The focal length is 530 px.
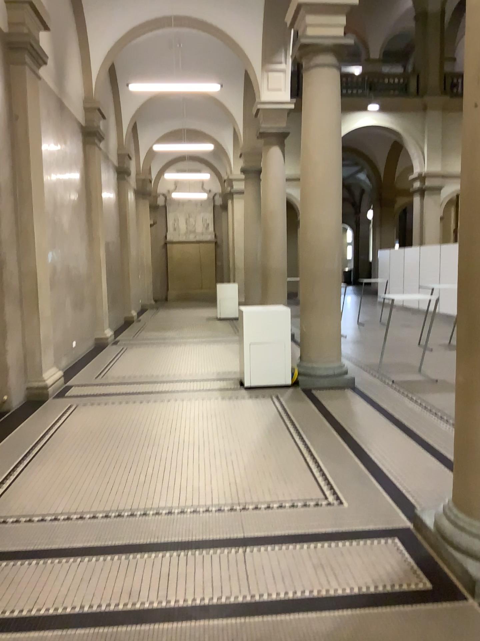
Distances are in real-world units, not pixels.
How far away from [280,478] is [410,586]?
1.41 m

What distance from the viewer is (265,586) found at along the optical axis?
2.58 m

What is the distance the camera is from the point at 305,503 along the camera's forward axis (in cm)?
344

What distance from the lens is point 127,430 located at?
4.89m

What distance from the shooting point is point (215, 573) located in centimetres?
269

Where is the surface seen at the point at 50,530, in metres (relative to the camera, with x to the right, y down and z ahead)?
(-1.12, 1.29, 3.16)

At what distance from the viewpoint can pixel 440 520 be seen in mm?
2834

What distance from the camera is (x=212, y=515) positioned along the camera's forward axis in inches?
130

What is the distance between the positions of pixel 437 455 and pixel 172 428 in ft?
7.59

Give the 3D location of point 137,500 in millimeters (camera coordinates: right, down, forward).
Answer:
(-671, 1238, 3525)

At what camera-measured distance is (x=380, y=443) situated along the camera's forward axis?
446cm

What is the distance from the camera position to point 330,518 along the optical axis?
127 inches

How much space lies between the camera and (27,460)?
166 inches

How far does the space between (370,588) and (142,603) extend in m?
1.07

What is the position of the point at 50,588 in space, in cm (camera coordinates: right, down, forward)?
(-92, 134, 259)
